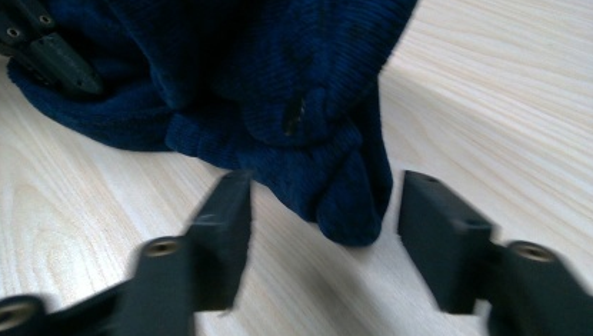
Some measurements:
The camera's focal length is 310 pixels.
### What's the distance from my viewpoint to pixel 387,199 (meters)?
0.144 meters.

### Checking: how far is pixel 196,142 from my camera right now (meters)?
0.158 meters.

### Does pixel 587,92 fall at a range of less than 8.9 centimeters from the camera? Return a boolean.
False

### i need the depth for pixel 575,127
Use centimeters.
17.6 centimeters.

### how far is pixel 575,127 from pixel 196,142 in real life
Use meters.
0.210 meters.

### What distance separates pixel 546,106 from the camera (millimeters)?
186 millimeters.

